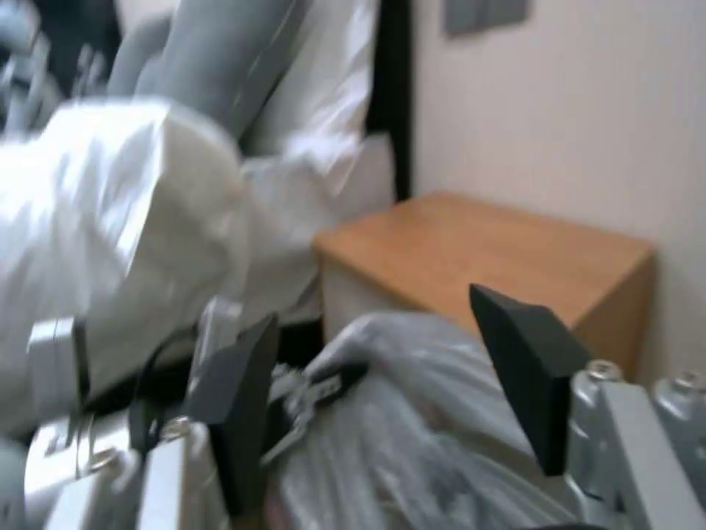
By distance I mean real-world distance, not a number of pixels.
(1) Work out how far point x=251, y=122 is from point x=71, y=157. No need to be exact.
Solution: roughly 35cm
(2) Need to know if point x=300, y=402 is further from the camera than point x=71, y=157.
Solution: no
(3) What's the z-distance of point x=251, y=122 from the camera? No need to be exact.
Solution: roughly 71cm
(4) does the camera sit more than 20cm from point x=624, y=277
Solution: yes
(5) Need depth of point x=65, y=235 from the camera. No need to be exact.
Solution: roughly 41cm
(6) Is point x=131, y=287 further away from the camera than point x=574, y=189?
Solution: no
(7) Checking: how far is point x=624, y=277 from point x=131, y=287? No need to be exact.
Solution: roughly 62cm
